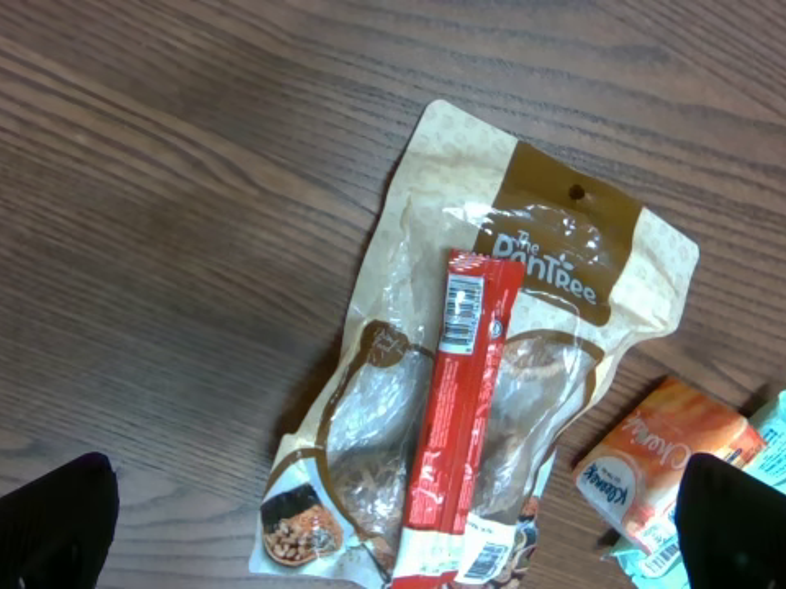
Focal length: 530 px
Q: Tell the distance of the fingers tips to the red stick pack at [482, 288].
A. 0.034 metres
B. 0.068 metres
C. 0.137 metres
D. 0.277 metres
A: C
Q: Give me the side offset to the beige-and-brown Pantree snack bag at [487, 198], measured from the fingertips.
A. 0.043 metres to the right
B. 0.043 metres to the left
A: A
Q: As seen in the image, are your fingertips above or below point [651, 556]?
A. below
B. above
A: B
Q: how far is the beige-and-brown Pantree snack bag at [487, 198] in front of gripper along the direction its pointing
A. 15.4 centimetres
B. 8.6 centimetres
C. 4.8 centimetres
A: A
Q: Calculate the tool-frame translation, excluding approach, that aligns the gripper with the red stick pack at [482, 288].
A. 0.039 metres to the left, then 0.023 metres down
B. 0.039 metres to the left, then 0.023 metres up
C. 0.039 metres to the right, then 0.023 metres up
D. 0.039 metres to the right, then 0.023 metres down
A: D
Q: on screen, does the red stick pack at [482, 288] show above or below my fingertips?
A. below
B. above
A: B
